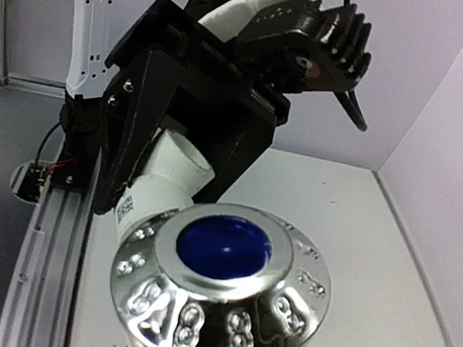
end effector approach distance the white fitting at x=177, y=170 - 7.1 centimeters.
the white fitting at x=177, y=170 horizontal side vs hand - Left.
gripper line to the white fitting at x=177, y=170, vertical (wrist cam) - 1.1 centimeters up.
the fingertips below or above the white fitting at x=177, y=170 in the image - Below.
